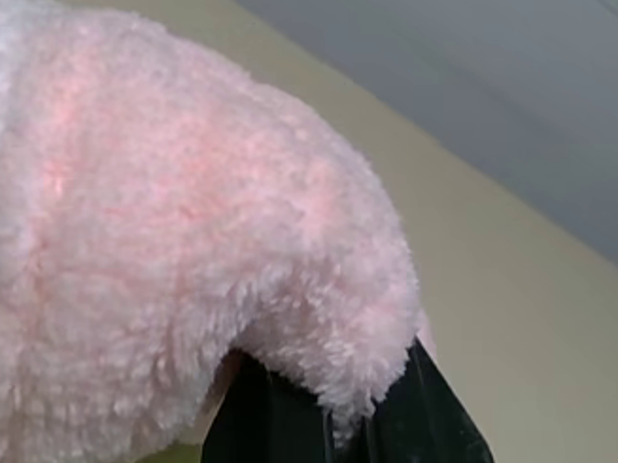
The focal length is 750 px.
Give me the depth of the spot at pixel (157, 394). No need to be exact. Write numbers in words.
=> Eight centimetres.
depth from camera for the spot at pixel (541, 14)
No need to be exact. Write numbers in words.
=> One hundred twenty centimetres.
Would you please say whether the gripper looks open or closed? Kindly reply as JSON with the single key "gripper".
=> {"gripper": "closed"}
Let me know the depth of the spot at pixel (97, 214). No need to be exact. Write numbers in words.
=> Eight centimetres.
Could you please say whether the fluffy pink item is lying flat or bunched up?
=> Bunched up.
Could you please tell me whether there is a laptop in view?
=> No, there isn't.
What's nearer the camera in this picture, the towel at (104, 290) or the spot at pixel (613, 240)?
=> The towel at (104, 290).
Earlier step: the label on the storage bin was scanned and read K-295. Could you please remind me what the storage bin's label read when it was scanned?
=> The storage bin's label read K-295.
